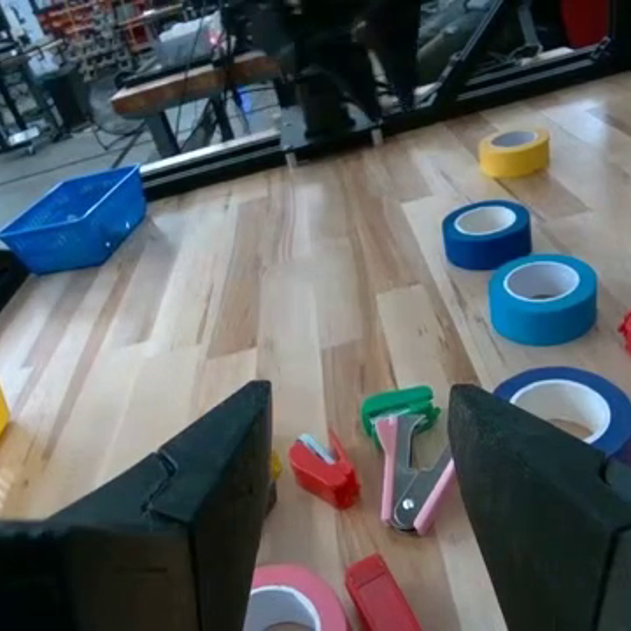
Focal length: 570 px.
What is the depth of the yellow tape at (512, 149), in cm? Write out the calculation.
Actual span ≈ 5.9 cm
Edges: (479, 156), (547, 151)
Span in the image = sqrt((547 - 479)^2 + (156 - 151)^2) = 68 px
Distance = focal length * actual span / span in the image = 570 * 5.9 / 68 = 49.5 cm
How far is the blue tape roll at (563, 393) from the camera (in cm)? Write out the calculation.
Actual span ≈ 2.5 cm
Edges: (566, 420), (592, 374)
Span in the image = sqrt((592 - 566)^2 + (420 - 374)^2) = 53 px
Distance = focal length * actual span / span in the image = 570 * 2.5 / 53 = 26.9 cm
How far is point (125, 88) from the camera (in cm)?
171.1
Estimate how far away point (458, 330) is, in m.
0.359
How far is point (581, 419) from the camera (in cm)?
26.1
